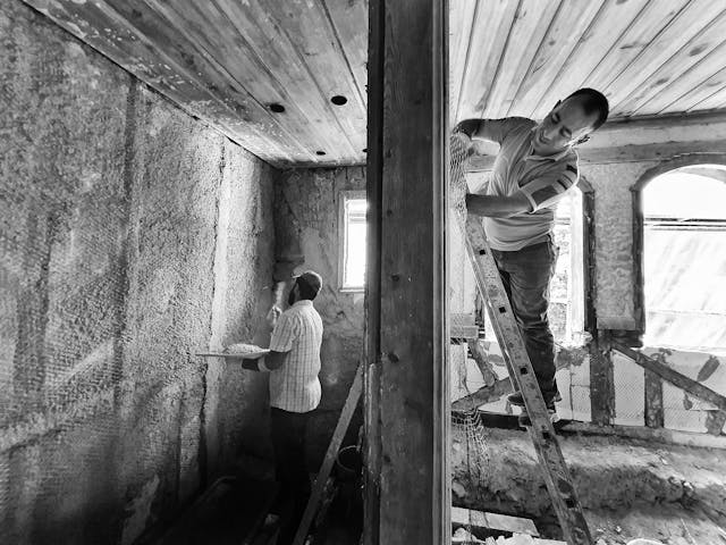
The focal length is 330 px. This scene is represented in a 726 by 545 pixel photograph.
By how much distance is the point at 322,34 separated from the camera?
1.65 meters

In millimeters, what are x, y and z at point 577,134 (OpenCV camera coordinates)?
(880, -564, 1343)

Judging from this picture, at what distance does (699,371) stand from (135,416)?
4.48 metres

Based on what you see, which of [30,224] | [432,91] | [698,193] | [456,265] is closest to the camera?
[432,91]

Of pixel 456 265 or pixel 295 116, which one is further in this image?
pixel 456 265

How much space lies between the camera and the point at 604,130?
2.87m

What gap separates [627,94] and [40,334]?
12.6ft

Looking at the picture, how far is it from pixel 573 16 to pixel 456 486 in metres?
3.23

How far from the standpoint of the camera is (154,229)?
223cm

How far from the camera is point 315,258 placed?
3781 mm

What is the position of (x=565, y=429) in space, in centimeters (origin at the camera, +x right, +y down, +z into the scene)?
(188, 146, 304)

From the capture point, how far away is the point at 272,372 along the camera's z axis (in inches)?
101

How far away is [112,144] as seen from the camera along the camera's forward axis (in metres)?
1.91

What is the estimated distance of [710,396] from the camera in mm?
2506

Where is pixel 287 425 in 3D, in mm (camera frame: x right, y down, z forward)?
(-568, 1149, 2471)

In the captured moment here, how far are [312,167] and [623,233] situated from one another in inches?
123

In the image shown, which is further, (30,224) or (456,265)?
(456,265)

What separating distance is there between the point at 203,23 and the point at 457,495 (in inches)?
141

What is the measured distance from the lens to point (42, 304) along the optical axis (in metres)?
1.61

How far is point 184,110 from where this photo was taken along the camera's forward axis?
2432 mm

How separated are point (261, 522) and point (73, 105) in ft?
9.70

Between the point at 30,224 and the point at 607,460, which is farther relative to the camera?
the point at 607,460

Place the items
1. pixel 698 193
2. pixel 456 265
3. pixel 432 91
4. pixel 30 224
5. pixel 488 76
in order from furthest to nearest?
1. pixel 698 193
2. pixel 456 265
3. pixel 488 76
4. pixel 30 224
5. pixel 432 91
